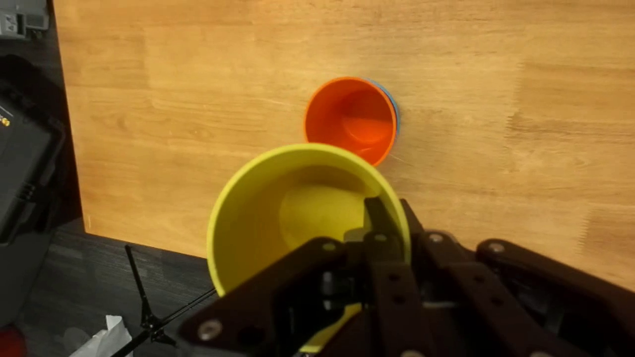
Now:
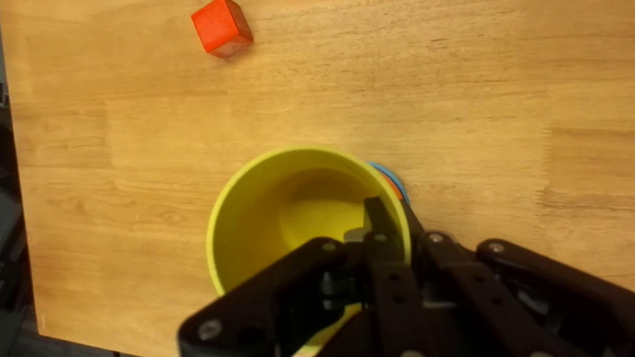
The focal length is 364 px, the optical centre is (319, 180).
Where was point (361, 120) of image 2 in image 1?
[367, 51]
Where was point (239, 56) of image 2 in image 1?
out of view
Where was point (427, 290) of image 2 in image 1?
on the gripper
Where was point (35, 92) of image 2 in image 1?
[80, 18]
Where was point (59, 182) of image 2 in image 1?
[102, 100]
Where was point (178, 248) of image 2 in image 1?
[206, 160]
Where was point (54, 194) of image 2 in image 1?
[98, 111]
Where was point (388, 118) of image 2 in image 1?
[390, 50]
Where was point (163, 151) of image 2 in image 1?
[194, 75]
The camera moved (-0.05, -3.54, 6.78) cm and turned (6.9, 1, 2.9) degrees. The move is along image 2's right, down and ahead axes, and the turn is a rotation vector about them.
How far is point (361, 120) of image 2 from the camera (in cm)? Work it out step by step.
In image 1: (367, 51)
Lens distortion: small
Corrected for the turn = (367, 51) rotated by (-6.9, -1, -2.9) degrees = (354, 97)
Shift in y = 97 − 120 = -23 px
Pixels from centre = 97 − 180 = -83 px
Depth = (focal length × move down − pixels from centre × move ahead) / shift = (364 × (-3.54) − (-83) × 6.78) / (-23) = (-1288.56 − (-562.74)) / (-23) = -725.82 / (-23) = 31.6 cm
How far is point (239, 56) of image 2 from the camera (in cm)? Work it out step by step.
In image 1: out of view, so can't triangulate
Depth ≈ 34.3 cm
